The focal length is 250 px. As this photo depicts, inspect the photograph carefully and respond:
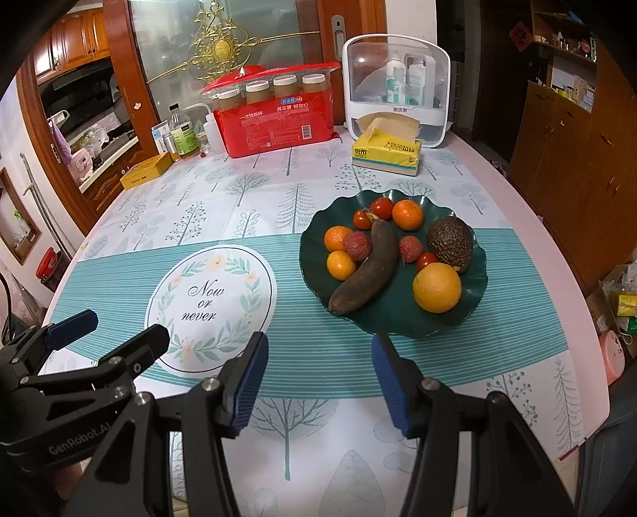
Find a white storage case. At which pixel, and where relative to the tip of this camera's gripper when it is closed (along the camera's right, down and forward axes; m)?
[398, 88], offset (0.182, -0.468, 0.293)

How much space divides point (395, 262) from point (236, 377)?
0.228 meters

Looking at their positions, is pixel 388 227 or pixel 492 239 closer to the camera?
pixel 388 227

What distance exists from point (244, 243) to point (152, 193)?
428 millimetres

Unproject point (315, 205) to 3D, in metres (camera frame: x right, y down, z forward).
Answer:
(-0.006, -0.113, 0.393)

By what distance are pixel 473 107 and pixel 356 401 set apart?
3373mm

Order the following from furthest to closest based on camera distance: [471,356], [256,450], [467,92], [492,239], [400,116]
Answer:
[467,92] > [400,116] > [492,239] > [471,356] > [256,450]

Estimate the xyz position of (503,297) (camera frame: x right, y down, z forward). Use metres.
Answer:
(0.238, 0.031, 0.250)

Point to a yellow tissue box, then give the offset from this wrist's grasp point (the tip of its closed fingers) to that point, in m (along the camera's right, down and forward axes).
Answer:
(388, 153), offset (0.132, -0.268, 0.287)

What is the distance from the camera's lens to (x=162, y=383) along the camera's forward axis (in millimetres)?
224

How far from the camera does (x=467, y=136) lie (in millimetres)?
2311

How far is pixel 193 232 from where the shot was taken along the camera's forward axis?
0.387m

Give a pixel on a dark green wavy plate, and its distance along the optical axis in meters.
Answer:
(315,255), 0.298 meters

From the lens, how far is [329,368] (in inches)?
9.00

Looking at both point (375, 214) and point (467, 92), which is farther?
point (467, 92)

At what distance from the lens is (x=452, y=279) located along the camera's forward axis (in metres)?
0.218

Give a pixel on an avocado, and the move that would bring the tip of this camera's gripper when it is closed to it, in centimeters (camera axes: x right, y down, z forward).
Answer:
(450, 243), offset (14.8, -7.1, 11.8)

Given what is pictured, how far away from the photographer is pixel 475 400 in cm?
6.7

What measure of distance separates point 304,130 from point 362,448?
63.1cm

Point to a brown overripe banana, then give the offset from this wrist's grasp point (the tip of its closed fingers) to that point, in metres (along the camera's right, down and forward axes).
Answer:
(368, 275), offset (0.049, -0.035, 0.117)

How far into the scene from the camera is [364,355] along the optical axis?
23.4 cm

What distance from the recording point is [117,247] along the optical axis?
402 millimetres
